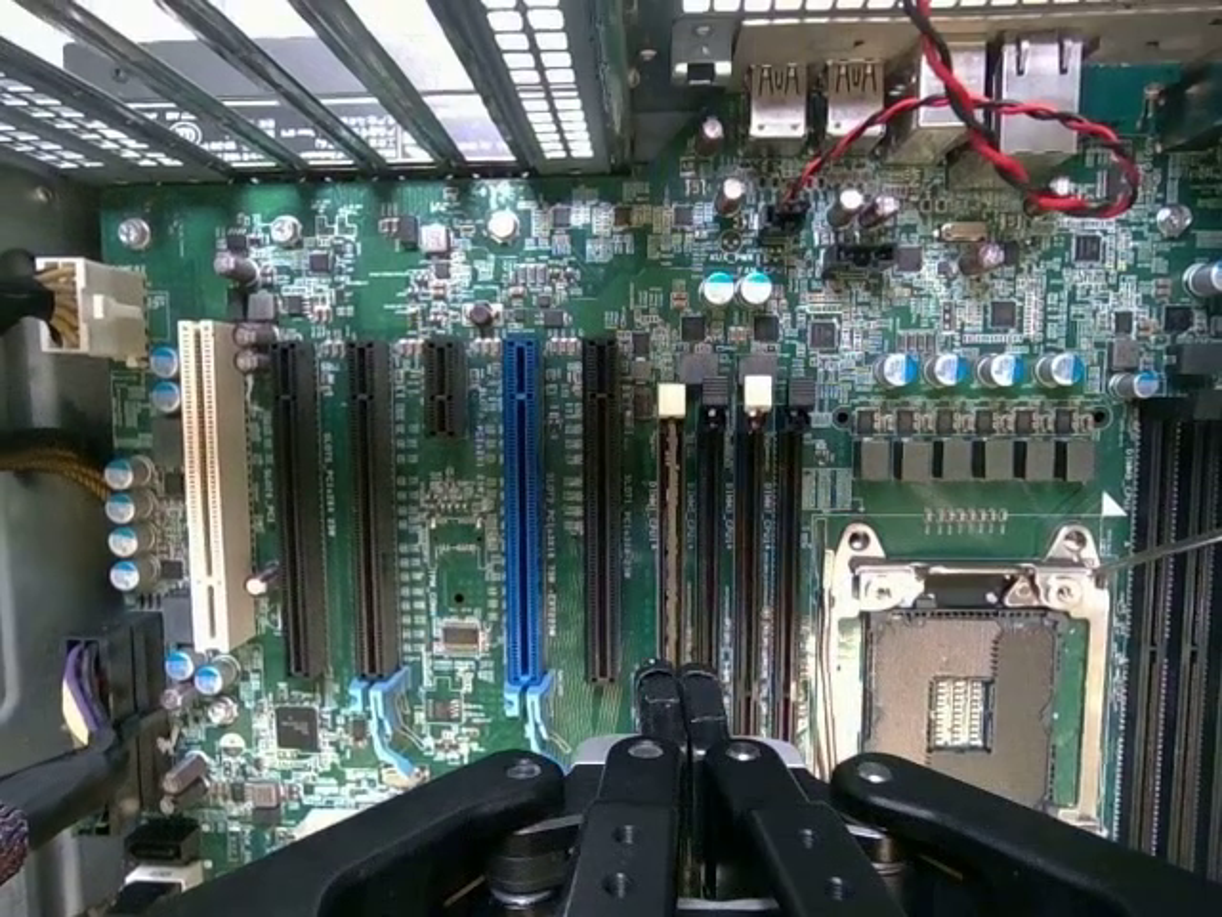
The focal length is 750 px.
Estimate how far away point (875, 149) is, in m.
0.189
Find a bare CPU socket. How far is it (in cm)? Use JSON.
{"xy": [965, 686], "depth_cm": 20.0}
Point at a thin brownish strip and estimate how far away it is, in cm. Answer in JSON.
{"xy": [669, 537], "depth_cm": 19.9}
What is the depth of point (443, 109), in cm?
15.7
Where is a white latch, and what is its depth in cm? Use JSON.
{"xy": [669, 404], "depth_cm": 17.9}
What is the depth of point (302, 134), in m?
0.170
